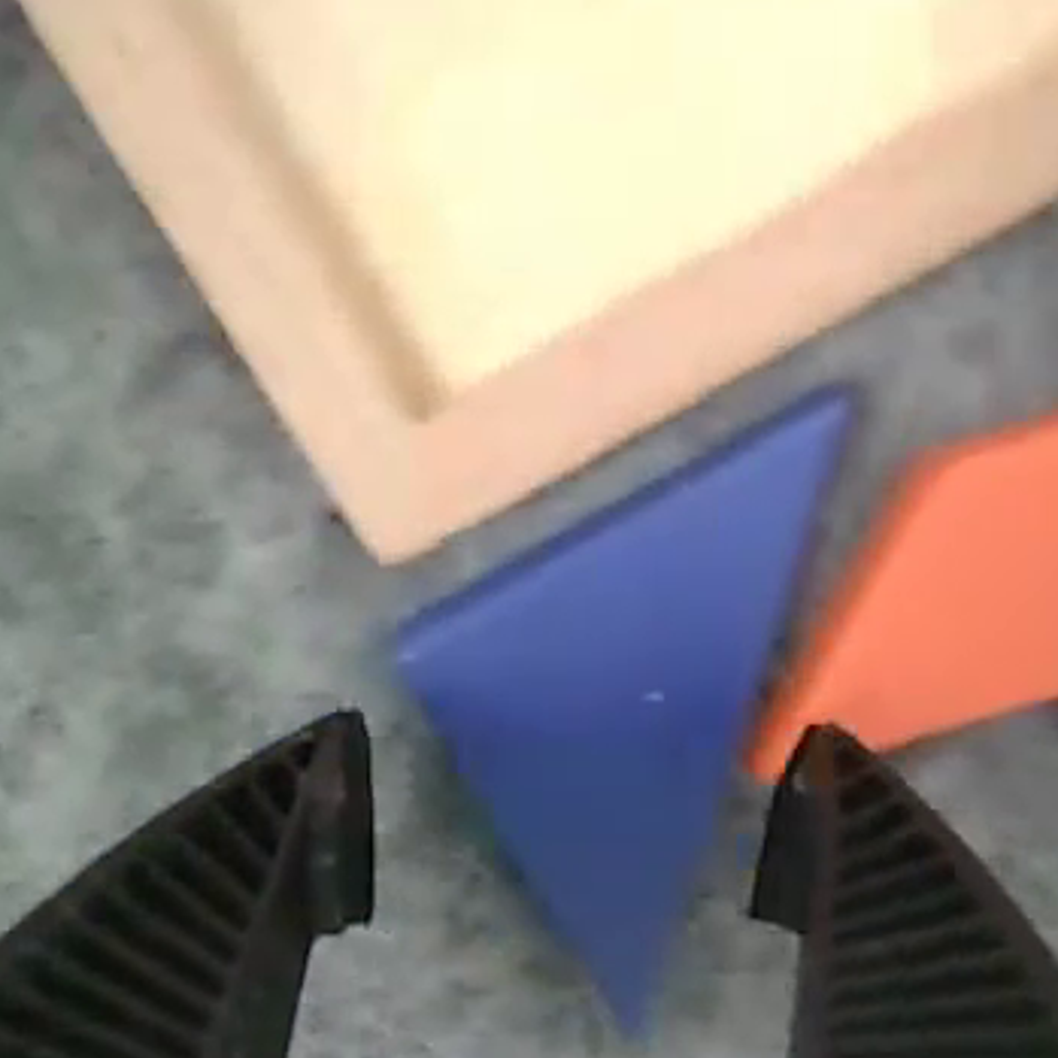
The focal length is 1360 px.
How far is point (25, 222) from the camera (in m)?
0.121
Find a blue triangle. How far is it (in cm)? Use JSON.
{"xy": [644, 695], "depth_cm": 12.8}
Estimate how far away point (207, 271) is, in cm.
11.5
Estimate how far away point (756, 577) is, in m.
0.125
